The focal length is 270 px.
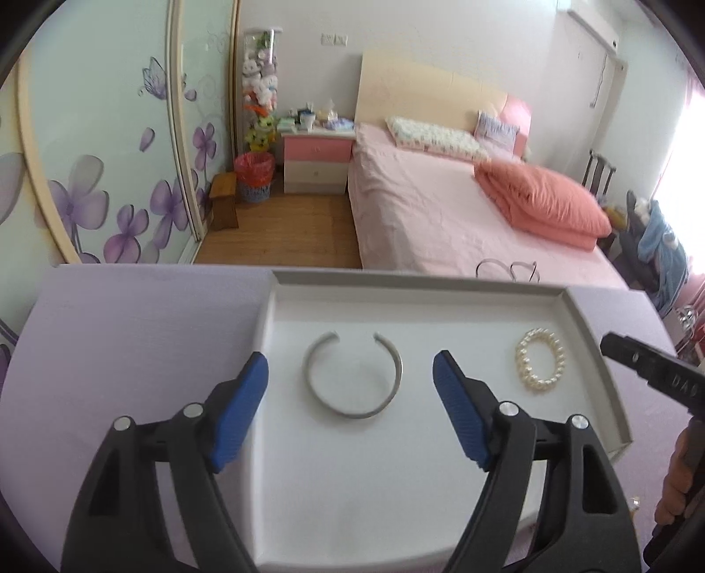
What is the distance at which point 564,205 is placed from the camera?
903 mm

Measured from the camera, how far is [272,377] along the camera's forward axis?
0.180 m

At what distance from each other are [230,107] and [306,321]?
6.427 ft

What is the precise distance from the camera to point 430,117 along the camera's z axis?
1.654 meters

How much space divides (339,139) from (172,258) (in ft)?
3.896

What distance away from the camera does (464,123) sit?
1683 millimetres

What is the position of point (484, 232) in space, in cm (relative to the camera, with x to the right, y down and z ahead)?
(51.9, -21.1, 95.1)

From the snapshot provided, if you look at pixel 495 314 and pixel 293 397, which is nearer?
pixel 293 397

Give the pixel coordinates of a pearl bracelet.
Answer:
[540,367]

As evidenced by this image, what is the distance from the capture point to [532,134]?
1.764 meters

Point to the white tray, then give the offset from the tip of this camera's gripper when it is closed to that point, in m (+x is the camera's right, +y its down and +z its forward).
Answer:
[397,279], offset (0.039, -0.041, 0.098)

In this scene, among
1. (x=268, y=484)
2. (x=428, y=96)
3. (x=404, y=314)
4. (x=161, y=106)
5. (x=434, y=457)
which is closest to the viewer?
(x=268, y=484)

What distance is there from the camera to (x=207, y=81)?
1009 mm

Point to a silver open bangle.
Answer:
(353,375)

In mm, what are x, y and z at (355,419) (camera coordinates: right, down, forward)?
(2, 90, 168)

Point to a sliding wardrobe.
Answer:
(110,154)

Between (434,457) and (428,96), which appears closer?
(434,457)

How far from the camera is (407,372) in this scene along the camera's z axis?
197mm

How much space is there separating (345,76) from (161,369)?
6.560ft

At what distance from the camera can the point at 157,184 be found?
85.2 cm

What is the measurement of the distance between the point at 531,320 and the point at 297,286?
24.8 cm
